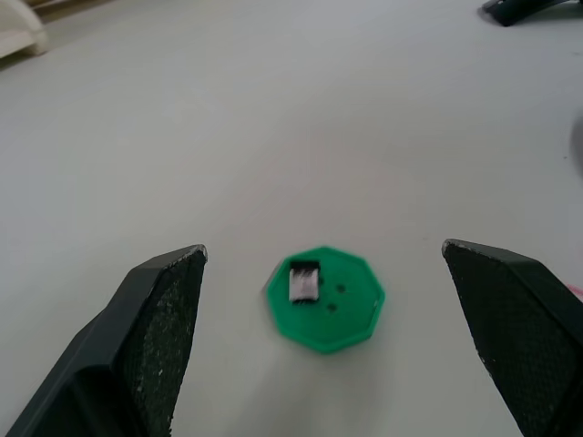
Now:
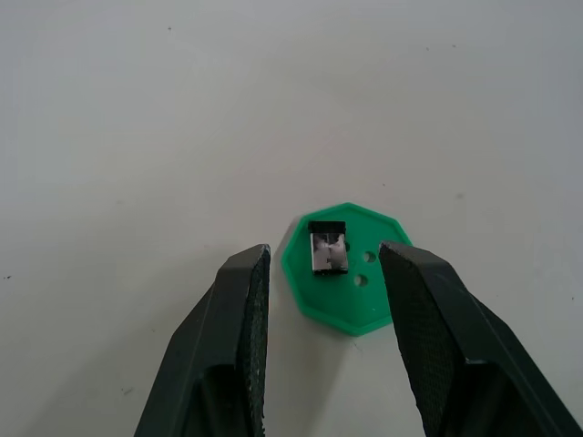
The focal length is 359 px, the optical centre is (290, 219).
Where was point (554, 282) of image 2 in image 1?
hidden
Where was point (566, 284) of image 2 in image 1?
hidden
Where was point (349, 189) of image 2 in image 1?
[332, 240]
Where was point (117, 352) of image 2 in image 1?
hidden
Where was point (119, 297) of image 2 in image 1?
hidden
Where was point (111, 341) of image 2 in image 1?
hidden
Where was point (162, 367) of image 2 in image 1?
on the gripper
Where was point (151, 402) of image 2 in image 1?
on the gripper
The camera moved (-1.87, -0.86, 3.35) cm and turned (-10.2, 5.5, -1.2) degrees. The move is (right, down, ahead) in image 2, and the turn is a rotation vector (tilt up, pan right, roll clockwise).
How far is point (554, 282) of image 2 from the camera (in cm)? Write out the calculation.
Same point in image 1: hidden, so can't triangulate
Depth ≈ 11.8 cm
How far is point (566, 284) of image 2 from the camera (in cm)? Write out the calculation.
Same point in image 1: hidden, so can't triangulate
Depth ≈ 11.8 cm
